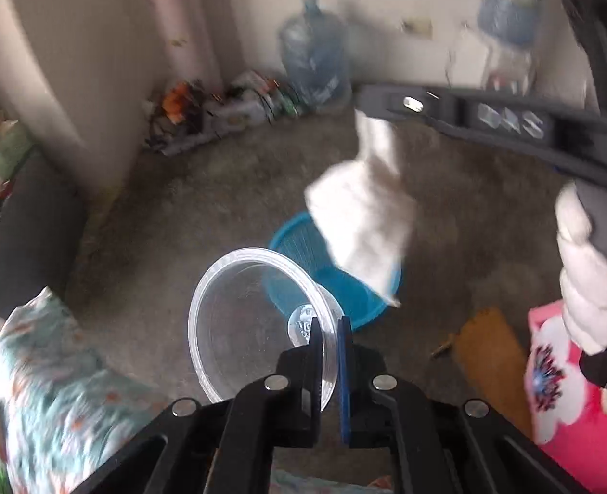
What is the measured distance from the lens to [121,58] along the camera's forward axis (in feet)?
2.92

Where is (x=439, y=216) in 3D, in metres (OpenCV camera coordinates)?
(0.397, -0.091, 0.802)

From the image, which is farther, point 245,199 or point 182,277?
point 245,199

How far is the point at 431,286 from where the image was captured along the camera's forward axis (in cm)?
70.5

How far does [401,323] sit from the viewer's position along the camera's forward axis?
671mm

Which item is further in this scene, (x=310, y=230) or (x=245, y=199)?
(x=245, y=199)

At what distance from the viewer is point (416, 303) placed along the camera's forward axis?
689mm

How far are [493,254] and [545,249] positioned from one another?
218mm

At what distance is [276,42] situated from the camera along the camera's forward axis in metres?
1.06

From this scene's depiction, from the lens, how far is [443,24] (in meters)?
0.88

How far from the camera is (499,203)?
0.80 meters

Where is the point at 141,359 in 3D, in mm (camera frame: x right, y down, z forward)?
(-471, 314, 710)

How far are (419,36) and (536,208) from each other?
0.85 m

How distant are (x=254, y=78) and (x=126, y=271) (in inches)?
35.40

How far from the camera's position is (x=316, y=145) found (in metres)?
1.00

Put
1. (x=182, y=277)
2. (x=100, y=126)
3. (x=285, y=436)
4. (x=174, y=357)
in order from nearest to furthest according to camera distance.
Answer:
(x=285, y=436)
(x=174, y=357)
(x=182, y=277)
(x=100, y=126)

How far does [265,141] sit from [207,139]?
24.9 centimetres

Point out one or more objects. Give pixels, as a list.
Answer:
- blue mesh waste basket (330, 280)
- floral cloth (56, 410)
- pink bag (571, 405)
- clear plastic bowl (253, 323)
- white crumpled tissue (366, 217)
